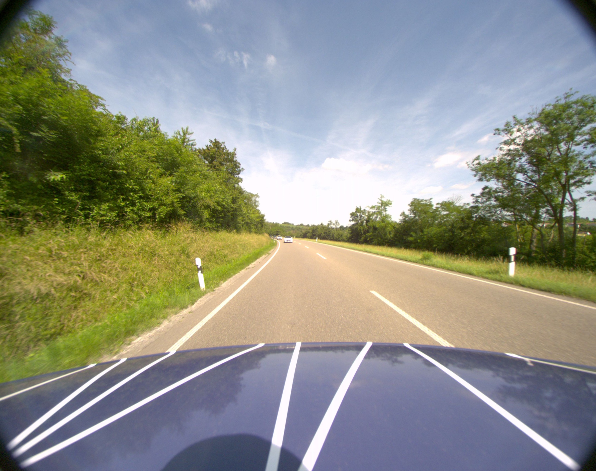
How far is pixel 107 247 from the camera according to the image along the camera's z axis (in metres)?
6.68

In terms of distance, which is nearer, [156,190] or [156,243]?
[156,243]

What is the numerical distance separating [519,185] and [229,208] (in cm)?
2903

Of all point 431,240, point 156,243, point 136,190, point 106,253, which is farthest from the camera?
point 431,240

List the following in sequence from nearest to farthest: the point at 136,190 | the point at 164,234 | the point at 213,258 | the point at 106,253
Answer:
the point at 106,253 < the point at 136,190 < the point at 164,234 < the point at 213,258

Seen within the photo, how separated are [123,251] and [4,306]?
14.3 feet

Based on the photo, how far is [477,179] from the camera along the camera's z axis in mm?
23097

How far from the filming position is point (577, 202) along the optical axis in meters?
17.8

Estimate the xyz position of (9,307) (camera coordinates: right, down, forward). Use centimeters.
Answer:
(-501, 121, 362)

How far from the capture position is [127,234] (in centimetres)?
836

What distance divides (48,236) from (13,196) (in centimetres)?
149

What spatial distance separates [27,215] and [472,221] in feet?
124

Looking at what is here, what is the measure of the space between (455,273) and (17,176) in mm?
14701

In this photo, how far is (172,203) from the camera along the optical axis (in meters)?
11.6

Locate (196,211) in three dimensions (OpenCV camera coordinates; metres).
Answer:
(-7.71, -2.01, 15.70)

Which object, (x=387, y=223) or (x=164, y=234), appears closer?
(x=164, y=234)

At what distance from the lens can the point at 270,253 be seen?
1975 centimetres

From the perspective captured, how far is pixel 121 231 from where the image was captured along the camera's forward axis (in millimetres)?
8419

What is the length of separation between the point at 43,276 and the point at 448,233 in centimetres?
3993

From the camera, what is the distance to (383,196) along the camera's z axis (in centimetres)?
4570

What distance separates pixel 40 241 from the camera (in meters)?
5.41

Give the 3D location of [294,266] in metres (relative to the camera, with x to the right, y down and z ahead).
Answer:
(-0.25, 1.54, 11.13)
